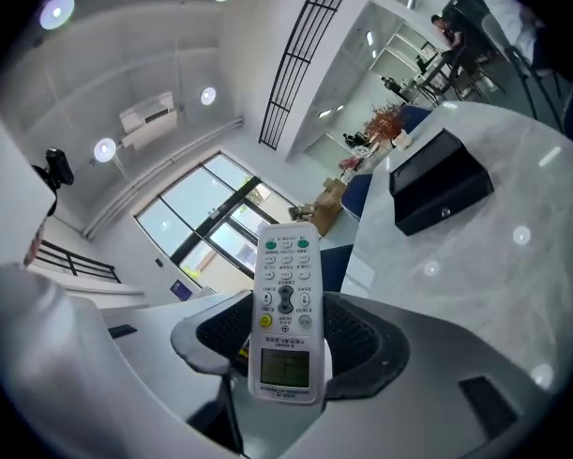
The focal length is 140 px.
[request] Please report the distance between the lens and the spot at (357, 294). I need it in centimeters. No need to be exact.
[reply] About 35 cm from the camera.
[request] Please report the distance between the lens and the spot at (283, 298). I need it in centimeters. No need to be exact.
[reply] About 9 cm from the camera.
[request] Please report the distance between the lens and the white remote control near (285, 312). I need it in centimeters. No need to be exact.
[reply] About 8 cm from the camera.
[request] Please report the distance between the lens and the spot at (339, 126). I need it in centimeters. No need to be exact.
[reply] About 488 cm from the camera.
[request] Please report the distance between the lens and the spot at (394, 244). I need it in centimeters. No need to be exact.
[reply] About 33 cm from the camera.
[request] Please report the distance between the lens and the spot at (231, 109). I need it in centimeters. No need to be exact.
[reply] About 386 cm from the camera.
